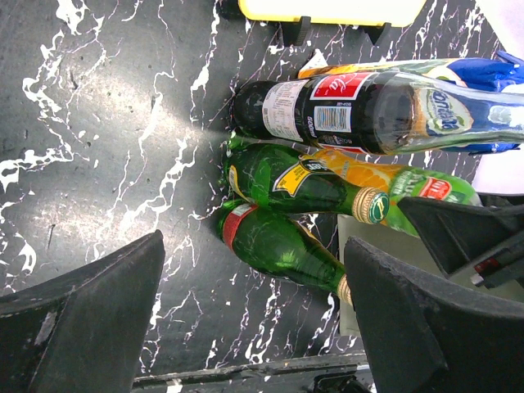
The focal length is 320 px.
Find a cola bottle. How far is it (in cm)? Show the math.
Location: (344, 110)
Edge pixels: (378, 71), (378, 153)
Apparent size = 153 − 71 = 82 px
True size ≈ 5.7 cm
Distance from the camera = focal length × true size / apparent size = 320 × 5.7 / 82 = 22.2 cm
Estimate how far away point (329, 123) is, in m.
0.24
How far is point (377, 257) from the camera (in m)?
0.11
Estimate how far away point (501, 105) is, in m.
0.17
